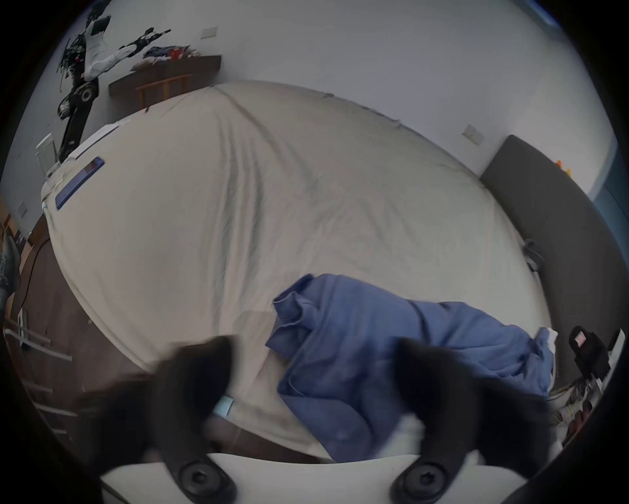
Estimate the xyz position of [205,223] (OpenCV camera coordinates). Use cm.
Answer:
(-12.5, -3.4, 18.8)

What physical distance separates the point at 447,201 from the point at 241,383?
21.76 inches

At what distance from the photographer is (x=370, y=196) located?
0.295m

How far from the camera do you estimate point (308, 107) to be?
0.581 m

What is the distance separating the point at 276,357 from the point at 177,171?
0.981 feet

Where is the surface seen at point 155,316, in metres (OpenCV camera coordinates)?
(-0.143, 0.057, 0.121)

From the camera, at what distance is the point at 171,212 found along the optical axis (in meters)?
0.184

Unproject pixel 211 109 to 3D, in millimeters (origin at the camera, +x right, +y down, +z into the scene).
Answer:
(-328, -457, 416)

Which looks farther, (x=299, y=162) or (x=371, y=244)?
(x=299, y=162)

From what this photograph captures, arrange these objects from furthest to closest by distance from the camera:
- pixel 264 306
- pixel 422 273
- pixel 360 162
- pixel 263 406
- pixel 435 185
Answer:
pixel 435 185 → pixel 360 162 → pixel 422 273 → pixel 264 306 → pixel 263 406

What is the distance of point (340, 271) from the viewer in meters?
0.195

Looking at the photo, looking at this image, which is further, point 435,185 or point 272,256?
point 435,185

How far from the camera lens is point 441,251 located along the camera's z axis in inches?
10.52

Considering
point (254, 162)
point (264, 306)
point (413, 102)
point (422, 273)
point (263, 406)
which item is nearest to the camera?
point (263, 406)

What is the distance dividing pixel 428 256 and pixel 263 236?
0.773ft

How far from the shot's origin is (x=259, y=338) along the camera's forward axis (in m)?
0.140

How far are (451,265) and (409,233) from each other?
3.80 inches

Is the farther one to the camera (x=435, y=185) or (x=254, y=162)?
(x=435, y=185)

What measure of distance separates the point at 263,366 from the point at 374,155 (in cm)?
48.8

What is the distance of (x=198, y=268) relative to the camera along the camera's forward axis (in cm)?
15.8

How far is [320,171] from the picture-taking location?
0.980ft

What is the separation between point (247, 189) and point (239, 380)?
0.220 metres

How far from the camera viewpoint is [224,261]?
0.170 m
